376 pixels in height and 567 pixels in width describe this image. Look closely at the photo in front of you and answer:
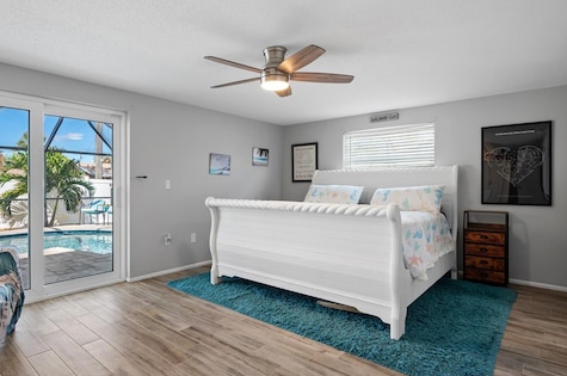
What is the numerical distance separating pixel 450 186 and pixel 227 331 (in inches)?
128

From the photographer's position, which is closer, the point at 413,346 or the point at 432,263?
the point at 413,346

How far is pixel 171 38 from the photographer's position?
2531 mm

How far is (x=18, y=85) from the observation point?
3017mm

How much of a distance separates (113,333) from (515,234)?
4.40m

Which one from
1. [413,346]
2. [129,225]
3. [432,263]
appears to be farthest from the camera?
[129,225]

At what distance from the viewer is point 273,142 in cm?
605

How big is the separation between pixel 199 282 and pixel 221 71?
2.32 metres

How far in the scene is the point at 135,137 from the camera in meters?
3.94

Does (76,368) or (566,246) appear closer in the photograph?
(76,368)

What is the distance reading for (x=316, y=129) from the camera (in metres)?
5.80

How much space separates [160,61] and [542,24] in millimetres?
2902

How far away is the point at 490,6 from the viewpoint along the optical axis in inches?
86.9

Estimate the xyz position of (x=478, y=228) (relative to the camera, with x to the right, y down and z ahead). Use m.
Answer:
(2.24, 0.48, 4.09)

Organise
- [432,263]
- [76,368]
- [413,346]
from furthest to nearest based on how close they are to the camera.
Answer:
1. [432,263]
2. [413,346]
3. [76,368]

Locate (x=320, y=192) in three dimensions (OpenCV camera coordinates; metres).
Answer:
(0.53, 0.08, 5.04)

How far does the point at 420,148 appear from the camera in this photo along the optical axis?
15.9ft

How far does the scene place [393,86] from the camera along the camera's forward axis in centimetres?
383

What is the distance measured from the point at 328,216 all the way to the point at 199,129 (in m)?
2.62

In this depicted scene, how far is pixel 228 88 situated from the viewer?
12.6ft

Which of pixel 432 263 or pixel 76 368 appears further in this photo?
pixel 432 263

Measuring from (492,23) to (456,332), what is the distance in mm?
2228

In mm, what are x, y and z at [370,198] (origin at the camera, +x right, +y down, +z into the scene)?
(1231, 162, 4954)
